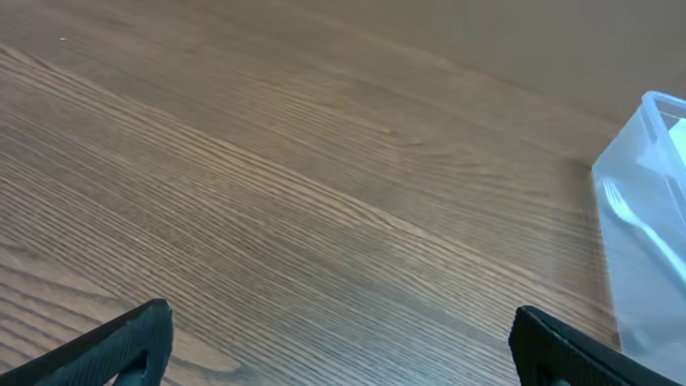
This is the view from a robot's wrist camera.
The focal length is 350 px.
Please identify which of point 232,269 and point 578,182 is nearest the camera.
point 232,269
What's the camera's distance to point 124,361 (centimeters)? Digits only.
7.5
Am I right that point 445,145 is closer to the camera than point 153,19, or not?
Yes
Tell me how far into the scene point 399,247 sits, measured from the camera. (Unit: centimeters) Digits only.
28.5
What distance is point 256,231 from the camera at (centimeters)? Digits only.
26.9
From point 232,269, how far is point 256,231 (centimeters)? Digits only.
3.7
